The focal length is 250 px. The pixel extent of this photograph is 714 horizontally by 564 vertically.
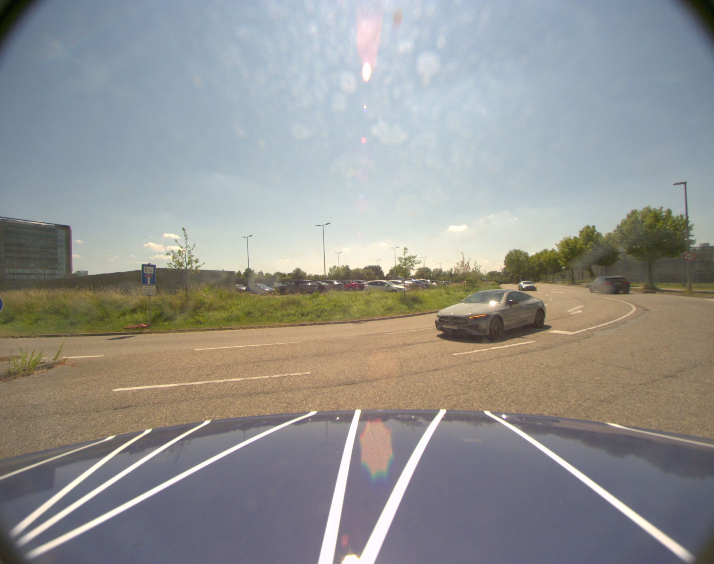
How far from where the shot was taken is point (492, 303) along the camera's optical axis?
9572 millimetres

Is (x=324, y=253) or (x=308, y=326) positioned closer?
(x=308, y=326)

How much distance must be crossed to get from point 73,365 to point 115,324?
23.5 feet

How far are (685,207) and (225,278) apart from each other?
35.0 m

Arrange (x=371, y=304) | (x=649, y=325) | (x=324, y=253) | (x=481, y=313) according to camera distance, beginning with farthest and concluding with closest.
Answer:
(x=324, y=253)
(x=371, y=304)
(x=649, y=325)
(x=481, y=313)

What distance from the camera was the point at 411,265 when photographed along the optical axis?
60.0 feet

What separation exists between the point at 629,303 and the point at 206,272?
97.0 feet

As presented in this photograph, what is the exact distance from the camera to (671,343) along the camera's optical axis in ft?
21.7

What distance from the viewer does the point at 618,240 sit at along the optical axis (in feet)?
78.7

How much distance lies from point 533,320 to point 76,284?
117 ft

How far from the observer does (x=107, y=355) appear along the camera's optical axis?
751cm

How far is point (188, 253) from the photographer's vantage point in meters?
13.7

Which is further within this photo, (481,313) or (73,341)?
(73,341)

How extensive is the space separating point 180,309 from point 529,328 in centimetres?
1634

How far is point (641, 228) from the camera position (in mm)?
22995

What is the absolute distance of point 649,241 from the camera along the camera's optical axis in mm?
21639

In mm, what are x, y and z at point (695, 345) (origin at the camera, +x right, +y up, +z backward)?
(8604, -1538, -6399)

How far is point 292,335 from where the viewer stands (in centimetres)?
1010

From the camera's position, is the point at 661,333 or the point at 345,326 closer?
the point at 661,333

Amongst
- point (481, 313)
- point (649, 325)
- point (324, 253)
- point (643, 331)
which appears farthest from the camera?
point (324, 253)

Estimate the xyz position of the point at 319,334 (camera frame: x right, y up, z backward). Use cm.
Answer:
(-155, -202, -1013)

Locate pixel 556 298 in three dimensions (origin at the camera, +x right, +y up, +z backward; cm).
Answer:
(1799, -124, -2282)

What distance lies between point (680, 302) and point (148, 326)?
29.6 meters
